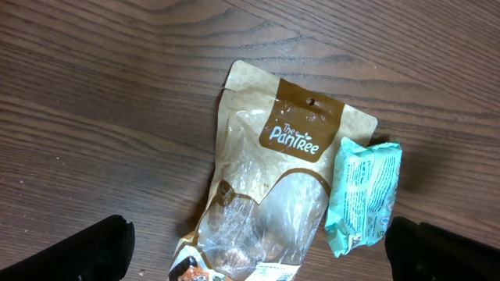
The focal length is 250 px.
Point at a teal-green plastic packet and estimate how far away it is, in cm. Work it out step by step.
Pixel: (367, 166)
Endpoints: (355, 247), (370, 146)
Apparent span = √((370 − 355)² + (247 − 146)²) = 102 px
Real span ≈ 9.4 cm
Distance from the camera = focal length × real span ÷ apparent span = 250 × 9.4 ÷ 102 = 23.0 cm
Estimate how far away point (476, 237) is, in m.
0.32
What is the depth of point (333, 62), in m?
0.23
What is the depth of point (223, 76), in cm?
21.8
